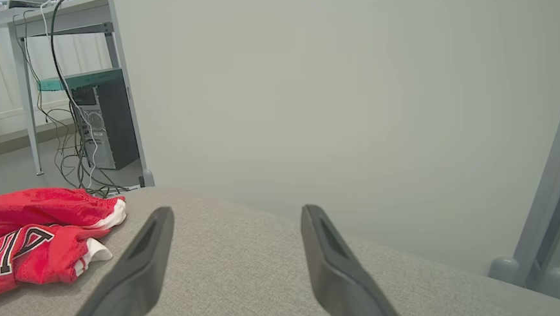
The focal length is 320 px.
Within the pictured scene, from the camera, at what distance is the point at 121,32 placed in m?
0.859

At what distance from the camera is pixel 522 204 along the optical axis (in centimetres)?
56.1

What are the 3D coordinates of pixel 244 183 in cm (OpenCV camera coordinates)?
(-9.3, 6.7, 82.8)

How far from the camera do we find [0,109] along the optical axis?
6.759 feet

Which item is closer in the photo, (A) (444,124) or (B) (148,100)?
(A) (444,124)

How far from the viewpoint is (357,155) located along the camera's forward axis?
0.665 metres

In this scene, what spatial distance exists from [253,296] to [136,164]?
171.3cm

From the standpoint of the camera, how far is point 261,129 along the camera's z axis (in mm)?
754

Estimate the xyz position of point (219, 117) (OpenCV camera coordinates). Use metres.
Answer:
(-0.155, -0.103, 0.803)

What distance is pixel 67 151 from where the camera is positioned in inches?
79.39

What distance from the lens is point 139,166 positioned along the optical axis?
1.785 metres

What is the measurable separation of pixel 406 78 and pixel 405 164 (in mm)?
154

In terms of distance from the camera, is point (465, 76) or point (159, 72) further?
point (159, 72)

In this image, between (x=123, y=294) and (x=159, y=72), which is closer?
(x=123, y=294)

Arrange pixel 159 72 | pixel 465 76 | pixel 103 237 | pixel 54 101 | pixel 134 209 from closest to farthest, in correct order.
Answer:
pixel 103 237, pixel 134 209, pixel 465 76, pixel 159 72, pixel 54 101

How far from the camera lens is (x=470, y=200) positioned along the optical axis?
59.5cm

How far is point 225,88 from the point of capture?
0.765m

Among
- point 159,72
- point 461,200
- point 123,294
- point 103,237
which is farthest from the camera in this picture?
point 159,72

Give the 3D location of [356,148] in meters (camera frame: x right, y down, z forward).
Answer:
(0.149, -0.017, 0.663)

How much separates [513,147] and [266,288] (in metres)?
0.460

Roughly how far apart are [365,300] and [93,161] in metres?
1.906

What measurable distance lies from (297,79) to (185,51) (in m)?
0.307

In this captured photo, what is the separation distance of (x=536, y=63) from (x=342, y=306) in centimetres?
57.3
